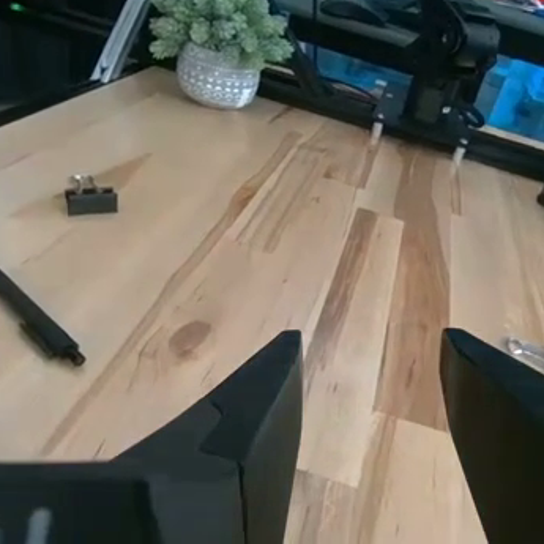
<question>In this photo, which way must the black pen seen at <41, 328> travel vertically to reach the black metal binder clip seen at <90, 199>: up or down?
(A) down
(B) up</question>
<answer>(B)</answer>
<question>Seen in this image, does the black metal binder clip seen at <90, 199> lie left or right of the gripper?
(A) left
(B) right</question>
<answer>(A)</answer>
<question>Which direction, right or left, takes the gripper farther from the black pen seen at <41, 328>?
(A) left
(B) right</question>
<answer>(B)</answer>
